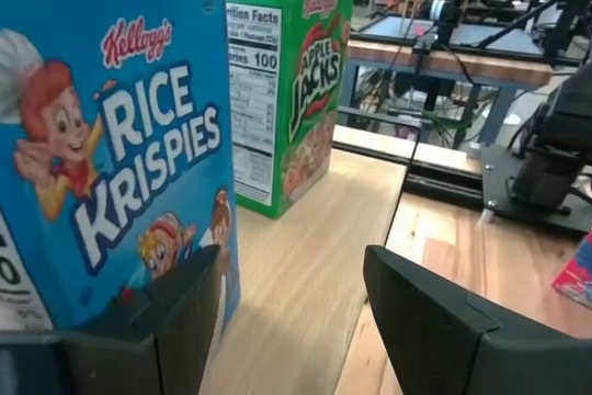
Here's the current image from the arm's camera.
> Looking down the gripper's axis, how far ahead of the tips is the green box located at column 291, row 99? Reply in plain English.
Depth-wise, along the approach, the green box lies in front of the fingers by 74 millimeters.
> Gripper-frame vertical error to the green box? Reply in plain English.
In the wrist view, the vertical jog that puts the tool tip in line with the green box is 43 millimeters up.
